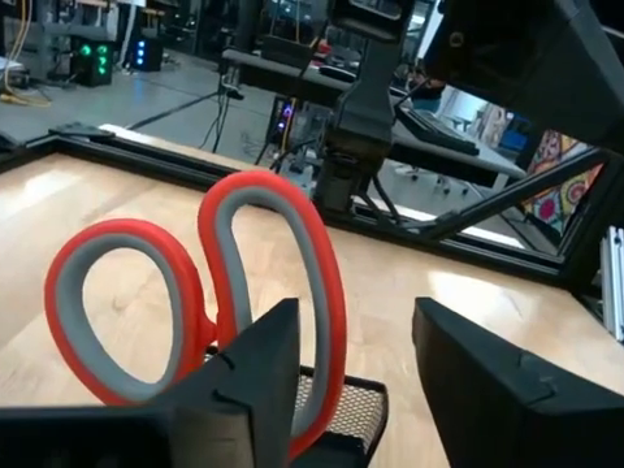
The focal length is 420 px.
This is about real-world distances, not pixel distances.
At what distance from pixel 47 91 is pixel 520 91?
4.15 m

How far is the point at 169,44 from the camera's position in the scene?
441.6cm

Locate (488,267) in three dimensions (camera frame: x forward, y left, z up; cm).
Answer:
(57.9, -24.3, -4.6)

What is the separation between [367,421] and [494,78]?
0.18 meters

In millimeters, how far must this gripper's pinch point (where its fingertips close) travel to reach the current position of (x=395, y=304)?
327

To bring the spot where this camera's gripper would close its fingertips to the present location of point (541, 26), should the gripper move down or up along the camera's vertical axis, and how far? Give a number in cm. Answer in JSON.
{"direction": "up", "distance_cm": 7.7}

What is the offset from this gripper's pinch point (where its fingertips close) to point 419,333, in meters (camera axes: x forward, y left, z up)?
(-0.009, -0.015, -0.004)

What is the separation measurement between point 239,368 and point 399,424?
249 millimetres

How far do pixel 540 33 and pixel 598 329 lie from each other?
0.51 metres

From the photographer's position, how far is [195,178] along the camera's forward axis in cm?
54.6

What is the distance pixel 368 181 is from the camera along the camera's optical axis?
56.0cm

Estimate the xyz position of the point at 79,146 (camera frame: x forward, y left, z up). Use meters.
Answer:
(0.535, 0.295, 0.112)

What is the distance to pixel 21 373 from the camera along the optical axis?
23.9 cm

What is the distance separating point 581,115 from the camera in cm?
10.3

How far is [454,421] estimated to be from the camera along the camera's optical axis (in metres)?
0.08

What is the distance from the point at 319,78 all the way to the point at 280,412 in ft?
3.02

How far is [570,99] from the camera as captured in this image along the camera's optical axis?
4.15 inches

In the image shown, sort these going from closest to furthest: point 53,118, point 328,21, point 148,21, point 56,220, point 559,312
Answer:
1. point 328,21
2. point 56,220
3. point 559,312
4. point 53,118
5. point 148,21

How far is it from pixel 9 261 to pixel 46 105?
3486mm

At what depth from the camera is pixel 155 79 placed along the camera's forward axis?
445.2 cm

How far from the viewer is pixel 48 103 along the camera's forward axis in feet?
10.52

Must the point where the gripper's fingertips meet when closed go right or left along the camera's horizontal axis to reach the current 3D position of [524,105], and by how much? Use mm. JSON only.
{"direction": "right", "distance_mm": 49}

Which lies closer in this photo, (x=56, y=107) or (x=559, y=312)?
(x=559, y=312)

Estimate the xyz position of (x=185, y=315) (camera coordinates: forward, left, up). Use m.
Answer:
(0.101, 0.030, -0.020)

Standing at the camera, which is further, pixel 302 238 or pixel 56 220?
pixel 56 220

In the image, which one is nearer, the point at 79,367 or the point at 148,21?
the point at 79,367

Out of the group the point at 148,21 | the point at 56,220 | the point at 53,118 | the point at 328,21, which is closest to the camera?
the point at 328,21
